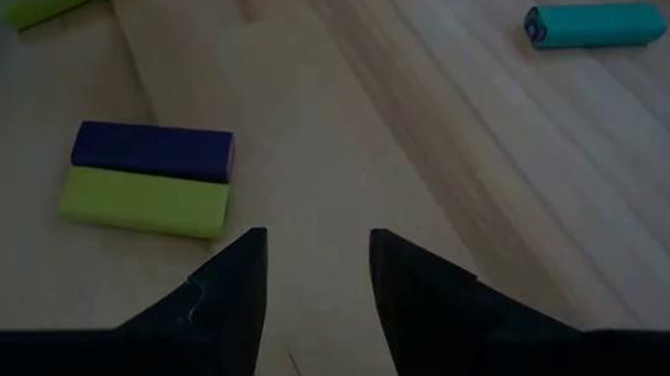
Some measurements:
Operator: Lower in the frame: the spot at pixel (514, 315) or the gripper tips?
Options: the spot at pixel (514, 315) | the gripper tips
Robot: the spot at pixel (514, 315)
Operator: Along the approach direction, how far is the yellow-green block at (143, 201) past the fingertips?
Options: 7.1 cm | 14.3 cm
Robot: 7.1 cm
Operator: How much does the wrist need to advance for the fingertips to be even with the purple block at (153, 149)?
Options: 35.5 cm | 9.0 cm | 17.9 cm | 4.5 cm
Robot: 9.0 cm
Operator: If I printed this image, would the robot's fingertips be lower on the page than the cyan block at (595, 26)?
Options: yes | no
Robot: yes
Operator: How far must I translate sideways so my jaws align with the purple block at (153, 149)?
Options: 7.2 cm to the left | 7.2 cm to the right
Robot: 7.2 cm to the left
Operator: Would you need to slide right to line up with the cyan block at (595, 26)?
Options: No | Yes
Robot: Yes
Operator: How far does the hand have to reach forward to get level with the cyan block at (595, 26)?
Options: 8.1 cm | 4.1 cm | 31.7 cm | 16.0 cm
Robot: 16.0 cm
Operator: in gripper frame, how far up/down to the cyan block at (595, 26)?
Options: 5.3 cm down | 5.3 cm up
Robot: 5.3 cm up
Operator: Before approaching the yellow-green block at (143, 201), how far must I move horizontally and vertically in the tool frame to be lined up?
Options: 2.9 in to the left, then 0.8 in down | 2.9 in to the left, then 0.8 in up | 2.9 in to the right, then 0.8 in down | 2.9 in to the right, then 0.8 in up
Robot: 2.9 in to the left, then 0.8 in down
